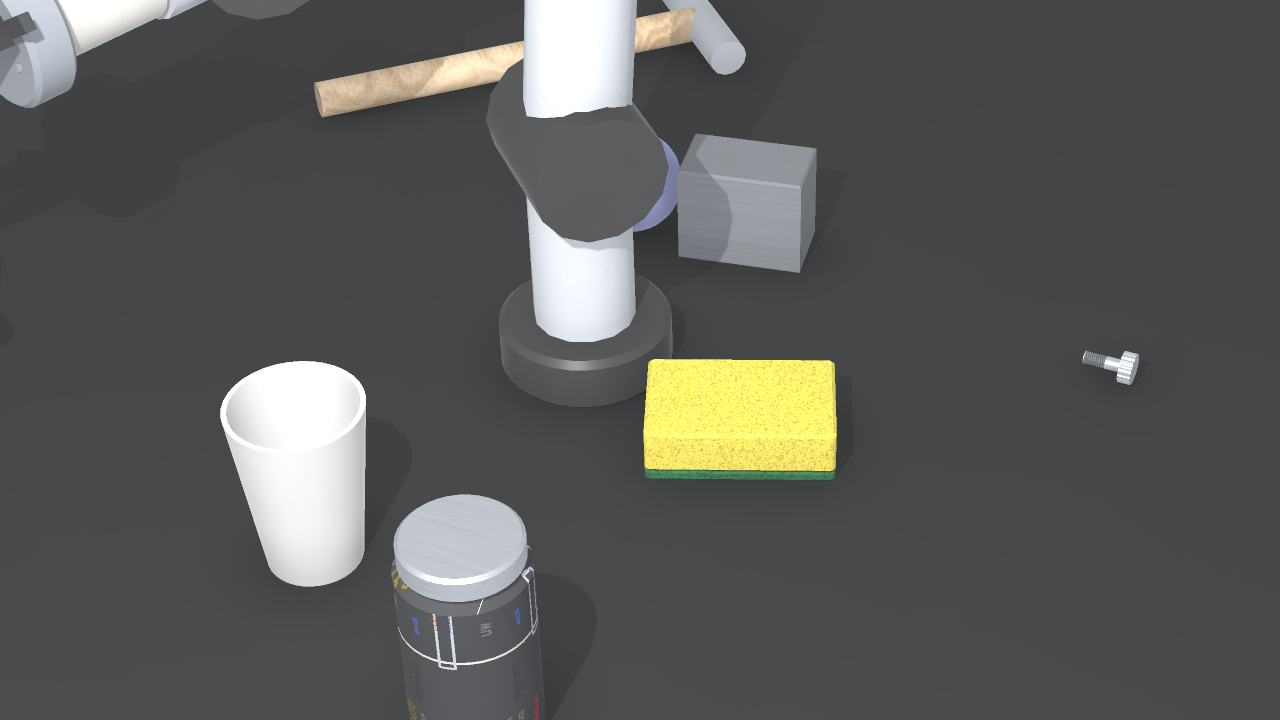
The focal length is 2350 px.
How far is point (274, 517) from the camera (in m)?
1.247
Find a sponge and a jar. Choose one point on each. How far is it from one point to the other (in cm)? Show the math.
Sponge: at (740, 419), depth ≈ 133.3 cm
Jar: at (468, 612), depth ≈ 110.7 cm
Difference in the image plane ≈ 16.2 cm
Depth difference = 133.3 - 110.7 = 22.6 cm
Distance = sqrt(difference in the image plane^2 + depth difference^2) = sqrt(16.2^2 + 22.6^2) = 27.8 cm
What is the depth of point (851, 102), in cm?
165.7
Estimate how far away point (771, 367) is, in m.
1.369
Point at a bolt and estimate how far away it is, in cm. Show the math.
Location: (1115, 364)
Edges: (1083, 356), (1136, 370)
Apparent size = sqrt((1136 - 1083)^2 + (370 - 356)^2) = 55 px
Actual size ≈ 3.3 cm
Distance from the camera = focal length * actual size / apparent size = 2350 * 3.3 / 55 = 141.0 cm
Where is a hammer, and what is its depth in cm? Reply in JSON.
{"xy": [496, 59], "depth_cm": 167.4}
